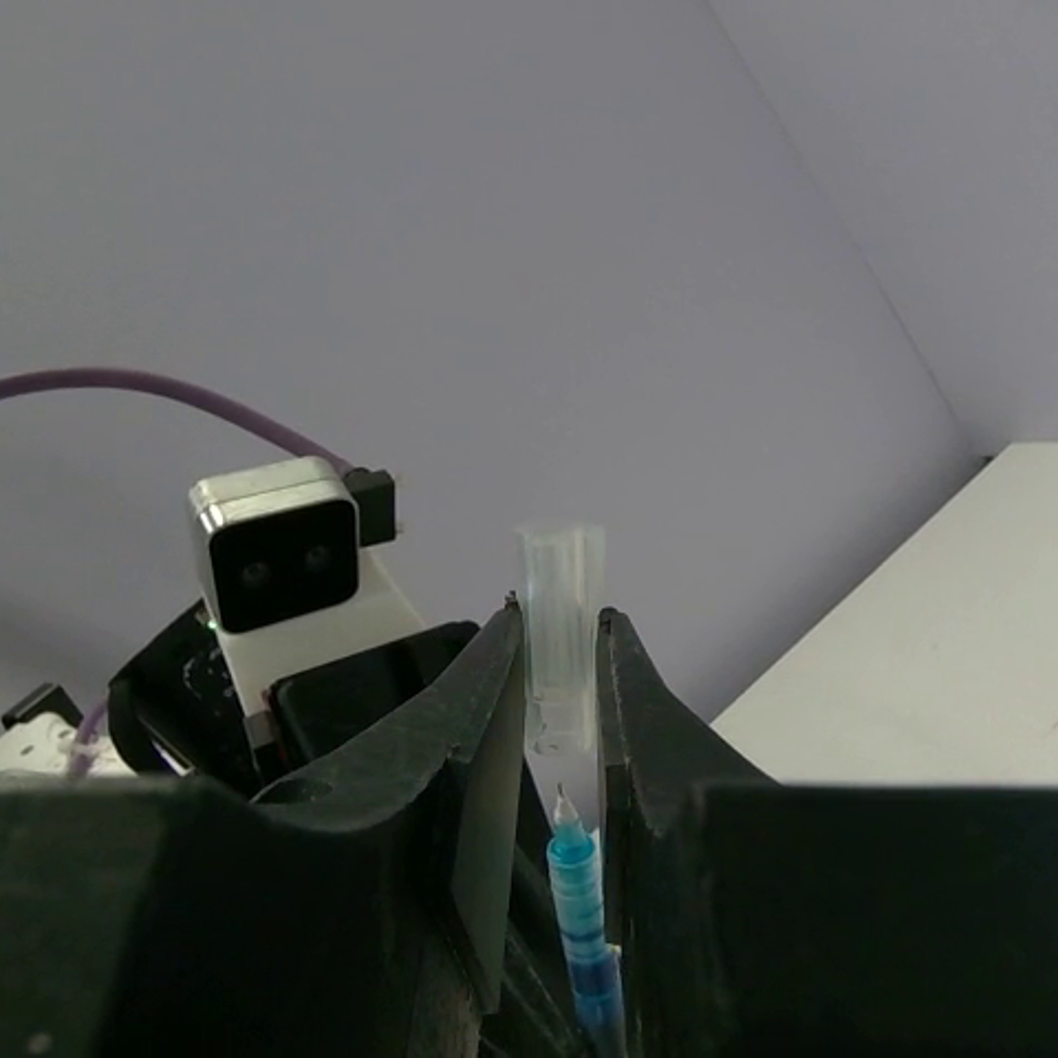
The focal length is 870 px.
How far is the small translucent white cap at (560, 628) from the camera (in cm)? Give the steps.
Actual span ~ 3.9 cm
Opposite edges: (560, 523), (560, 754)
Apparent span = 754 - 523 = 231 px
Distance = focal length * actual span / apparent span = 870 * 3.9 / 231 = 14.7 cm
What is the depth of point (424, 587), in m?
0.764
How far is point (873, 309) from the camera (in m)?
0.909
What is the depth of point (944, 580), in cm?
77.5
